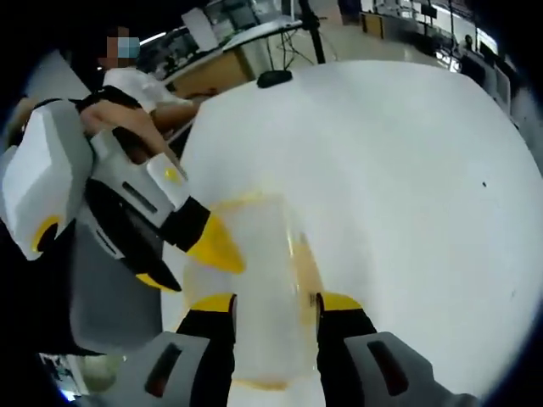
<question>What distance is point (x=273, y=170) from the camera at? Report lengths in centimeters.</question>
<answer>About 27.1 cm.</answer>
<question>What's the distance from my viewpoint to the container at (x=259, y=280)? Report lengths in centimeters.</question>
<answer>About 21.0 cm.</answer>
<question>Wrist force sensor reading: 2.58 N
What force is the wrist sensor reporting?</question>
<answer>The wrist sensor is reporting 2.58 N.</answer>
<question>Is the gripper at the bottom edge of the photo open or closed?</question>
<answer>It is open, with a wide gap between its two yellow-tipped fingers.</answer>
<question>I want to know how far the container at (x=259, y=280) is from point (x=252, y=78). Report lengths in centimeters.</question>
<answer>About 192.8 cm.</answer>
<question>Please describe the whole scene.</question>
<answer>A gripper with yellow-tipped fingers is over a white table, where a clear, see-through object with yellowish edges lies between them. On the left, a person in a white top is by the table, and a second grey and black gripper with yellow tips reaches in. A room with desks and equipment is visible in the background.</answer>
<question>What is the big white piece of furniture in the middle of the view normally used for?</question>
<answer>It is a table, normally used for putting things on and working at.</answer>
